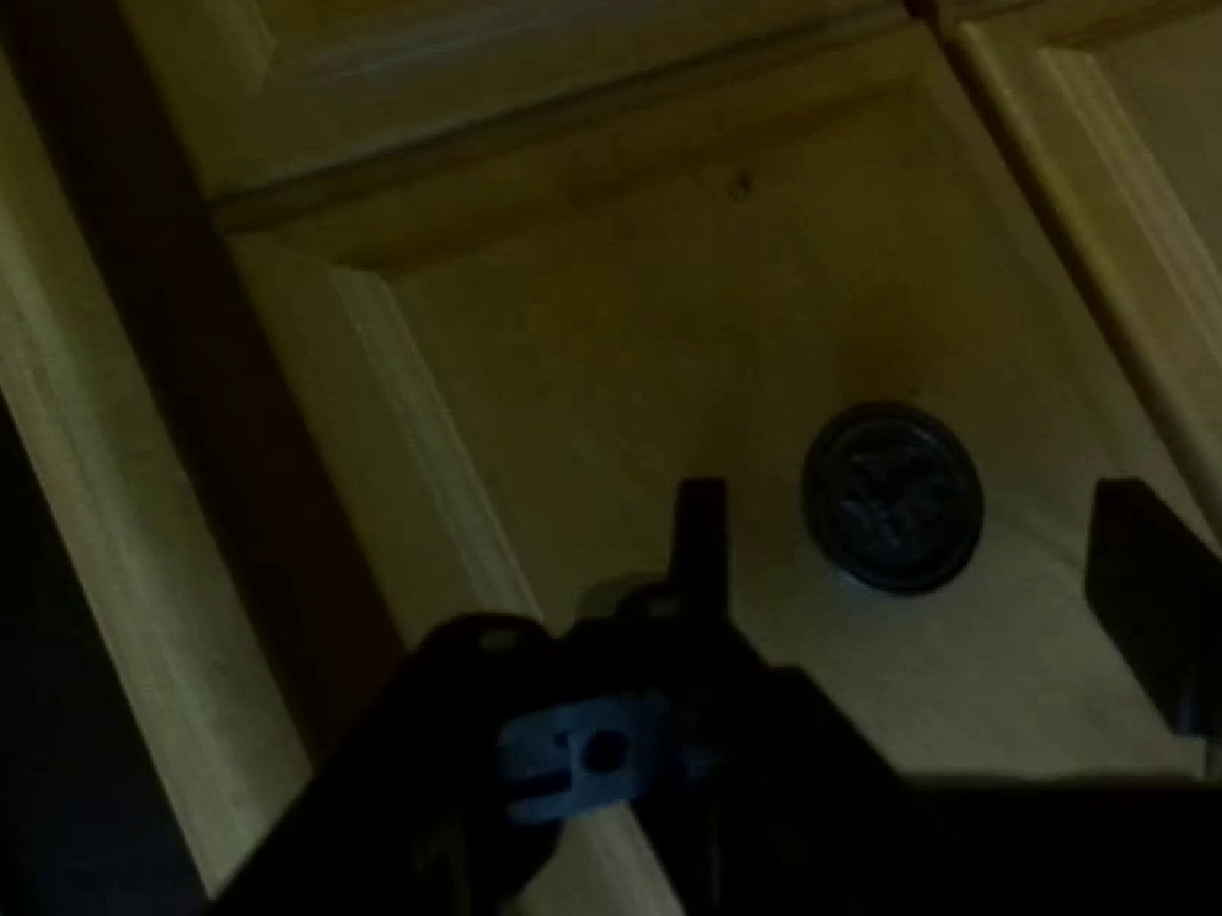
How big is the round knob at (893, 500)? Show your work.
True size ≈ 3.0 cm
Opposite edges: (893, 402), (893, 594)
Size in the image = 594 - 402 = 192 px
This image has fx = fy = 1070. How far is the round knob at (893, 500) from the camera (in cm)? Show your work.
Distance = focal length · true size / size in the image = 1070 · 3.0 / 192 = 16.7 cm
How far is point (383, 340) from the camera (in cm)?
16.4
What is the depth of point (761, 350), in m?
0.18
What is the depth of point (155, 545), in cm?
14.4
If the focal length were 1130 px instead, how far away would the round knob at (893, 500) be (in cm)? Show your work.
Distance = focal length · true size / size in the image = 1130 · 3.0 / 192 = 17.7 cm
